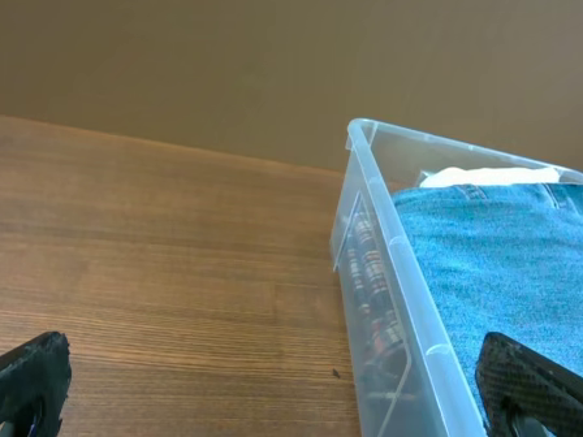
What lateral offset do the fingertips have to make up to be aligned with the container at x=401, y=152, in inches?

From here, 5.2 in to the right.

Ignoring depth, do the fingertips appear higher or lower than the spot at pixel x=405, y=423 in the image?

In the image, the fingertips appear higher than the spot at pixel x=405, y=423.

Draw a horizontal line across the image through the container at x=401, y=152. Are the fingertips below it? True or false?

True.

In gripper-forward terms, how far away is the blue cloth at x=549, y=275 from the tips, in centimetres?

12.4 cm or so.

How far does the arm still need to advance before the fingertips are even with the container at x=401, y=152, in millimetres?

About 360 mm along the axis.

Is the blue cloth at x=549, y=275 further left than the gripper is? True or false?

false

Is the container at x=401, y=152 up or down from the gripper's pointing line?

Move the gripper down.

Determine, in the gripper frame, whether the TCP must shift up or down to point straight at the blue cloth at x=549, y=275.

Go down.

